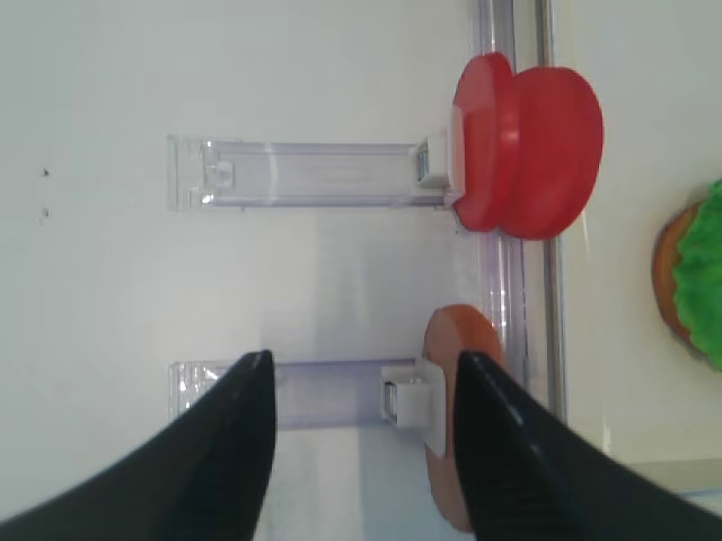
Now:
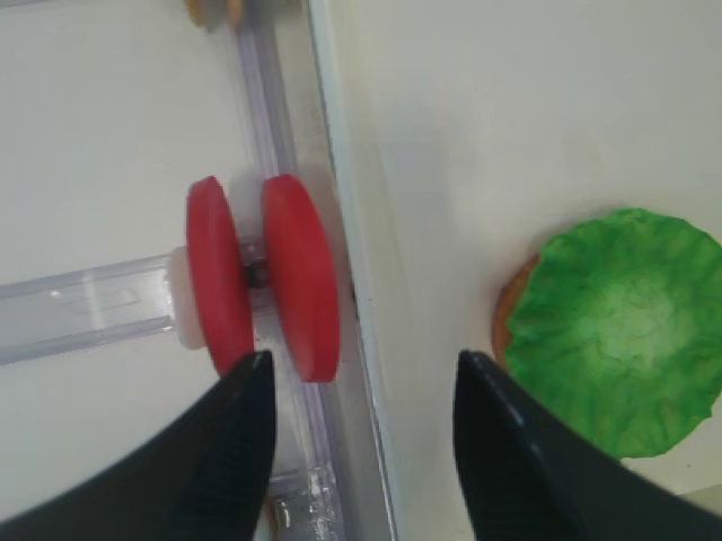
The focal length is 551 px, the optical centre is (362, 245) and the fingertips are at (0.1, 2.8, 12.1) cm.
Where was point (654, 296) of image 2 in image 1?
out of view
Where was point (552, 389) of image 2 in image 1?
[710, 312]
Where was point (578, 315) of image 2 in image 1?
out of view
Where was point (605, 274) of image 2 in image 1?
out of view
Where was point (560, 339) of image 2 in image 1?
[718, 270]
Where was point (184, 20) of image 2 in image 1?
out of view
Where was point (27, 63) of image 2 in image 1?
out of view
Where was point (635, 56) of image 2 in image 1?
out of view
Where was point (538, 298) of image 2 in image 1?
[707, 227]
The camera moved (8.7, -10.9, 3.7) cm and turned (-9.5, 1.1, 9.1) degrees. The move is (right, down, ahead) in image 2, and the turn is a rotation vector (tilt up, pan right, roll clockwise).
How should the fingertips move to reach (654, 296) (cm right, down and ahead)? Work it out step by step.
Same point in image 1: out of view, so can't triangulate
Depth by eye ≈ 25.9 cm
Right of the camera = (x - centre x) * depth / focal length = (654 - 362) * 25.9 / 551 = 13.7 cm
Down from the camera = (y - centre y) * depth / focal length = (296 - 245) * 25.9 / 551 = 2.4 cm
From the fingertips = (right, down, depth) - fingertips = (13.7, 2.4, 25.9) - (0.1, 2.8, 12.1) = (13.6, -0.4, 13.8) cm
If I closed now, would that point be between the fingertips? no
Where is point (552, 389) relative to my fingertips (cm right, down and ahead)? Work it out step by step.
Same point in image 1: (710, 312)
Lens distortion: small
Corrected for the turn = (710, 312) rotated by (9.5, -1.1, -9.1) degrees = (695, 166)
Parallax in y = 166 - 389 = -223 px
Pixels from centre = 166 - 245 = -79 px
Depth = (focal length * move down - pixels from centre * move ahead) / parallax = (551 * (-10.9) - (-79) * 3.7) / (-223) = (-6005.9 - (-292.3)) / (-223) = -5713.6 / (-223) = 25.6 cm
Right of the camera = (x - centre x) * depth / focal length = (552 - 362) * 25.6 / 551 = 8.8 cm
Down from the camera = (y - centre y) * depth / focal length = (389 - 245) * 25.6 / 551 = 6.7 cm
From the fingertips = (right, down, depth) - fingertips = (8.8, 6.7, 25.6) - (0.1, 2.8, 12.1) = (8.7, 3.9, 13.5) cm
If I closed now, would that point be between the fingertips? no
